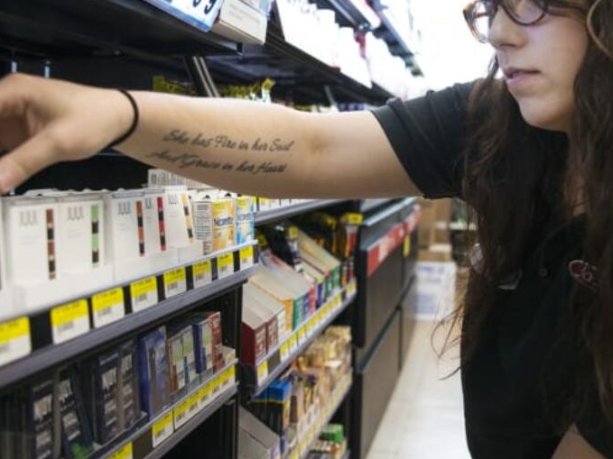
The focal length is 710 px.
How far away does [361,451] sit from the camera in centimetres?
308

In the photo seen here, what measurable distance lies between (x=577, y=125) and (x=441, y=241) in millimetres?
6241

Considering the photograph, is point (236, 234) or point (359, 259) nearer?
point (236, 234)

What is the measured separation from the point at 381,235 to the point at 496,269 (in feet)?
6.56

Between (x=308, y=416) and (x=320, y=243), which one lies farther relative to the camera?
(x=320, y=243)

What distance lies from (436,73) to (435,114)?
20.0 ft

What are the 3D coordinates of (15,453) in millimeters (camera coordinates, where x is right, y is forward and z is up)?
(-356, 911, -275)

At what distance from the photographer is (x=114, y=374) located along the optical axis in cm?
108

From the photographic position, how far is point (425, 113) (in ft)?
4.63

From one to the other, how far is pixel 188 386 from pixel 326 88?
179 cm

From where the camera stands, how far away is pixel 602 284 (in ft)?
3.32

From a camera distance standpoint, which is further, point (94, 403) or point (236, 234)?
point (236, 234)

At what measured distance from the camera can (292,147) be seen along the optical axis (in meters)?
1.27

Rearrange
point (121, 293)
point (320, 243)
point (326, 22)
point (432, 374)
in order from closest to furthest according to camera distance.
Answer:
point (121, 293) < point (326, 22) < point (320, 243) < point (432, 374)

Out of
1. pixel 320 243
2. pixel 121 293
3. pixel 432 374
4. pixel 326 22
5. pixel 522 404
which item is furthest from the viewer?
pixel 432 374

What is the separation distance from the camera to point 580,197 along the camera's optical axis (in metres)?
1.19

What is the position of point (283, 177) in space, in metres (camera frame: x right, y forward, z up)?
(-0.04, 1.28, 0.09)

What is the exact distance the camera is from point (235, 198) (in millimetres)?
1425

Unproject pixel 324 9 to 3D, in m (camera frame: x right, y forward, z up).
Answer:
(0.06, 2.44, 0.76)

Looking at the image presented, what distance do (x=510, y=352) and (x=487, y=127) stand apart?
1.37ft

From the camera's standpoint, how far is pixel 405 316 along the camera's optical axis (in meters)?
4.43

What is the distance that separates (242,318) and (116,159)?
0.44 m

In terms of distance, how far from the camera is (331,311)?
2.48 m
